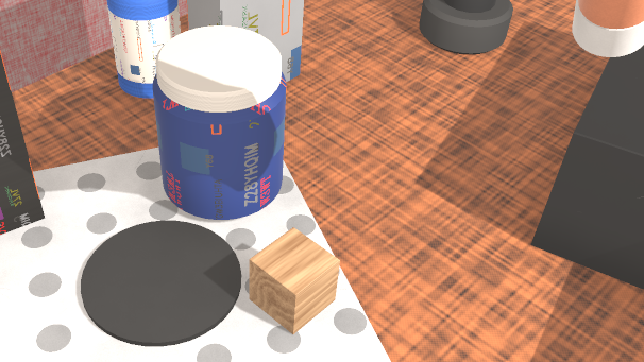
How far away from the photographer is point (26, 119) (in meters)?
0.593

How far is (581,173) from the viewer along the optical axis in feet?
1.556

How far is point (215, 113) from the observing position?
46.0 cm

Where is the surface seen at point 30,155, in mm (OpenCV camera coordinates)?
(-220, -19, 561)

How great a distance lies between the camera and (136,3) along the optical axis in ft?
1.857

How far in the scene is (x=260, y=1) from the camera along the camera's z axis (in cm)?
57.4

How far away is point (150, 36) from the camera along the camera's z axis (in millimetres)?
585

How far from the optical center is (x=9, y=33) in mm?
803

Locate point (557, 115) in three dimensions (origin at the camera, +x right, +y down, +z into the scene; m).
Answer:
(0.193, -0.054, 0.641)

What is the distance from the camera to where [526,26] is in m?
0.744

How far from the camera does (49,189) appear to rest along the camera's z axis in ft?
1.752

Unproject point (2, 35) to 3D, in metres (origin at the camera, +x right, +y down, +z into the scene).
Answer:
(-0.341, -0.156, 0.798)
